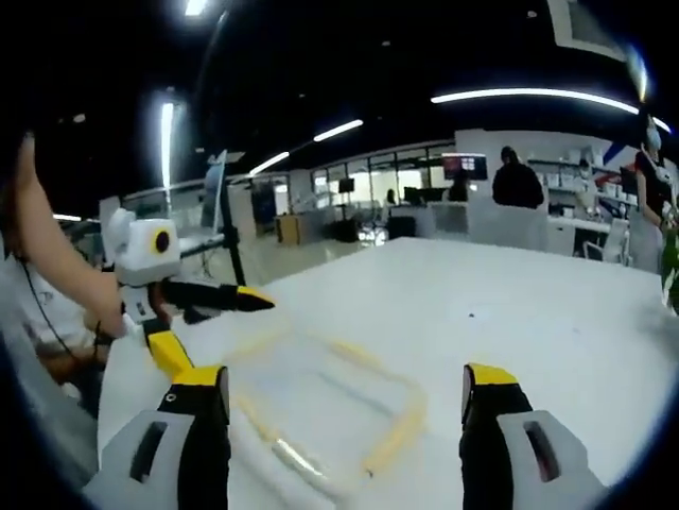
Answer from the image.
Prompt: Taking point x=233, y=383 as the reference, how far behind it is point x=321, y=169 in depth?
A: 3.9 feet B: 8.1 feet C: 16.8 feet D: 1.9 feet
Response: C

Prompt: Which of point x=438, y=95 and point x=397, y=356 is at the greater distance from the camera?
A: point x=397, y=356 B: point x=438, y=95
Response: B

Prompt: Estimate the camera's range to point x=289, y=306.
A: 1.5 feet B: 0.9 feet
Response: A

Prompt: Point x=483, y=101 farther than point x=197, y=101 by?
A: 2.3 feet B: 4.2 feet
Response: A

